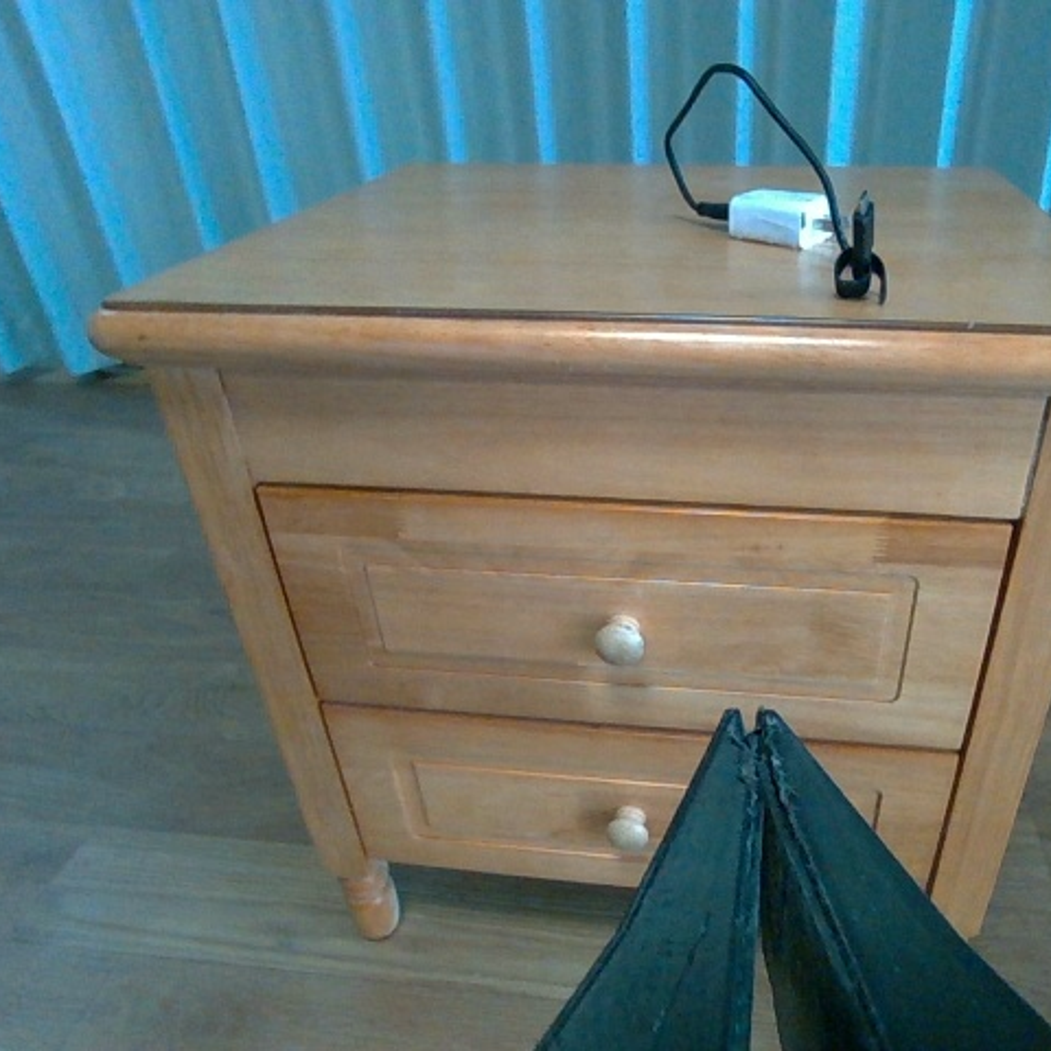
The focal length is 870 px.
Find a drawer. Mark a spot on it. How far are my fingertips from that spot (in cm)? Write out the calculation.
Where the fingertips would meet: at (726, 732), depth ≈ 10.0 cm
Drawer: at (441, 603), depth ≈ 46.2 cm
Forward = object depth - fingertip depth = 46.2 - 10.0 = 36.2 cm
Right of the fingertips ≈ -12.3 cm
Down from the fingertips ≈ 1.3 cm
Distance = √(forward² + right² + down²) = √(36.2² + (-12.3)² + 1.3²) = 38.3 cm
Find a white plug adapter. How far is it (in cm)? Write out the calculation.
Pixel: (776, 217)
Edge pixels: (730, 214), (830, 222)
Apparent size = √((830 - 730)² + (222 - 214)²) = 100 px
True size ≈ 5.5 cm
Depth = focal length · true size / apparent size = 870 · 5.5 / 100 = 47.9 cm
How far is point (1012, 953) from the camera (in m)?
0.637
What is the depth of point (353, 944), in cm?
65.7
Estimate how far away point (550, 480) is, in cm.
41.5
